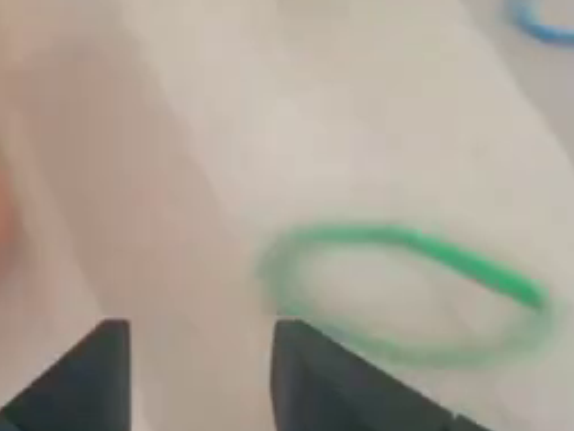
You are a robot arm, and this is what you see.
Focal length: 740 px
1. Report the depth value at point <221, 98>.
23.9cm.
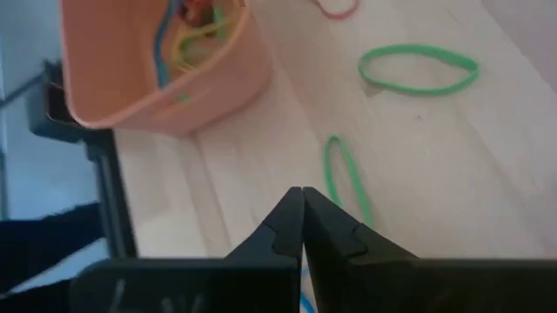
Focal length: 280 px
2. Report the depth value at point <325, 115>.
21.3cm.
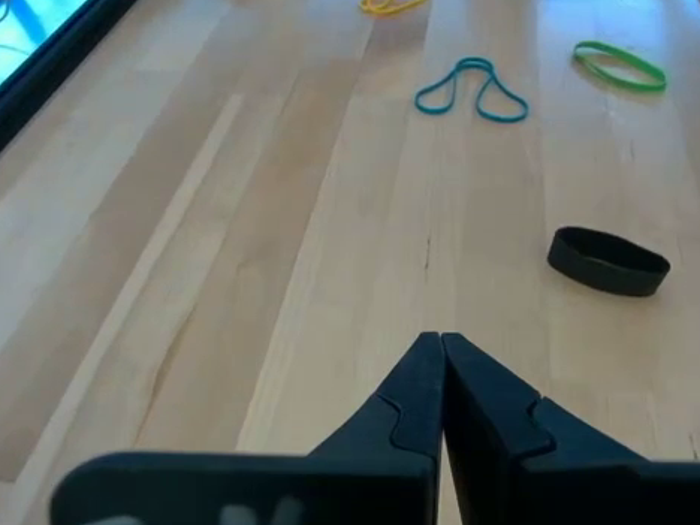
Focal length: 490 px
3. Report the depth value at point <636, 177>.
29.5cm.
